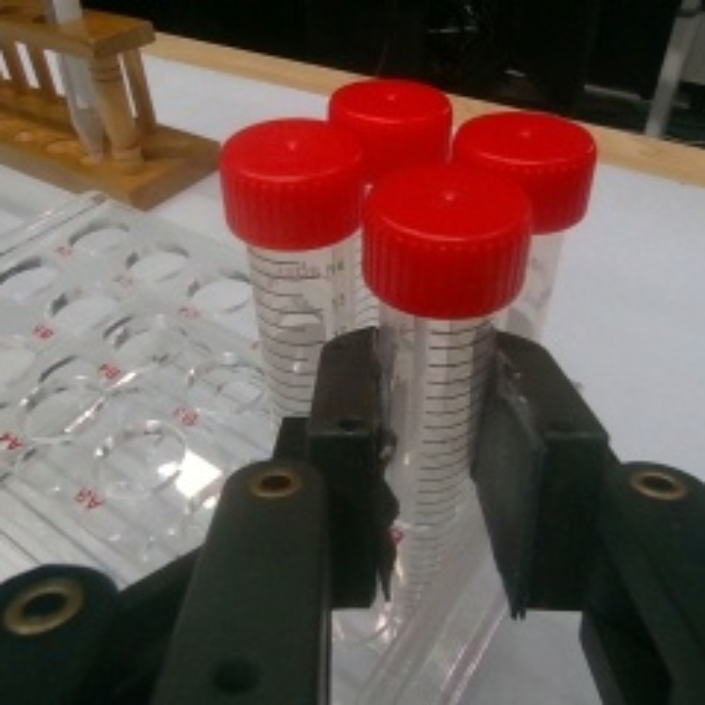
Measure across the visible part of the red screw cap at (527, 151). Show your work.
Physical size ≈ 1.7 cm
Edges: (485, 115), (586, 202)
Size in the image = √((586 − 485)² + (202 − 115)²) = 133 px
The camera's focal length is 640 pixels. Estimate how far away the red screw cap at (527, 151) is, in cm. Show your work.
Distance = focal length × physical size ÷ size in the image = 640 × 1.7 ÷ 133 = 8.2 cm
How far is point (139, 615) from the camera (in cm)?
6.6
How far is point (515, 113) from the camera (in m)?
0.082
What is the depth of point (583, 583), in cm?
7.9
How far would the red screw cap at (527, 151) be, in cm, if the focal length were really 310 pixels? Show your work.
Distance = focal length × physical size ÷ size in the image = 310 × 1.7 ÷ 133 = 4.0 cm
